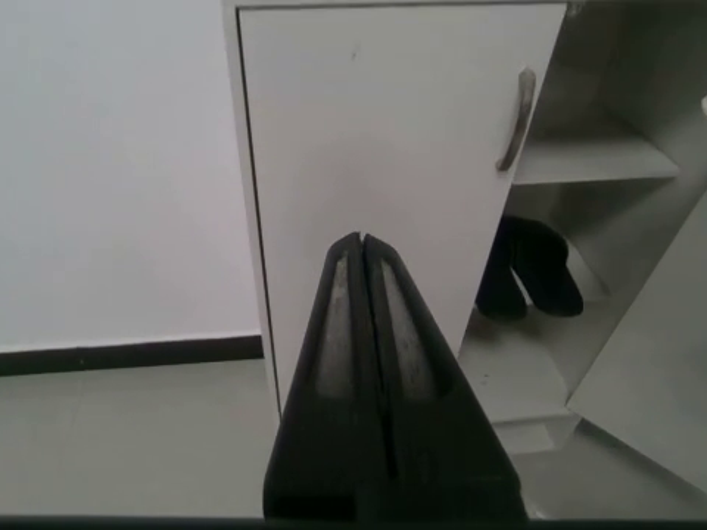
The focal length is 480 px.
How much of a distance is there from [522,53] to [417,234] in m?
0.205

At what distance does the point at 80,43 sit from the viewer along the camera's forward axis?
2.091 feet

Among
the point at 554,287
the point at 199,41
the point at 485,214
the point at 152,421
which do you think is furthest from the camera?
the point at 152,421

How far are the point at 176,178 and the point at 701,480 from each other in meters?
0.992

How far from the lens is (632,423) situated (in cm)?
83.6

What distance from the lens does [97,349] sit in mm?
1031

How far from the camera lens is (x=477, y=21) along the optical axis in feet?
1.310

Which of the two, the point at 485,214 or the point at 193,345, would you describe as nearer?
the point at 485,214

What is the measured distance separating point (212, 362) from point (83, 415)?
29.4 centimetres

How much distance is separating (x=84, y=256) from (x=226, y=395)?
1.380ft

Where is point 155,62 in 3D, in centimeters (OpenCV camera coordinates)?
(-28.3, -28.8, 66.9)

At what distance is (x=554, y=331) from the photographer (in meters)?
0.977

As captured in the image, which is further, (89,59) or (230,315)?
(230,315)

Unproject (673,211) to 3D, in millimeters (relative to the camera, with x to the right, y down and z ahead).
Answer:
(424, -71, 666)

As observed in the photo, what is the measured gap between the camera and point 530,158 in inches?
24.41

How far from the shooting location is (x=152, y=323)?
3.337 feet

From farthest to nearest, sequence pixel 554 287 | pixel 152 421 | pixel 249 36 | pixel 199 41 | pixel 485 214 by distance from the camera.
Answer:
pixel 152 421 → pixel 554 287 → pixel 199 41 → pixel 485 214 → pixel 249 36

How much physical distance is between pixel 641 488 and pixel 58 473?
1170 millimetres

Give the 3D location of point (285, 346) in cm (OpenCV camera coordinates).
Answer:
(-9.2, 10.8, 63.1)

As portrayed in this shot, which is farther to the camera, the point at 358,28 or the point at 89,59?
the point at 89,59

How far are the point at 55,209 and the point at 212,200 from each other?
0.887 feet

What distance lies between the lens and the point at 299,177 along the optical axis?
0.463 meters

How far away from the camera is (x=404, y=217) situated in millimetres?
524
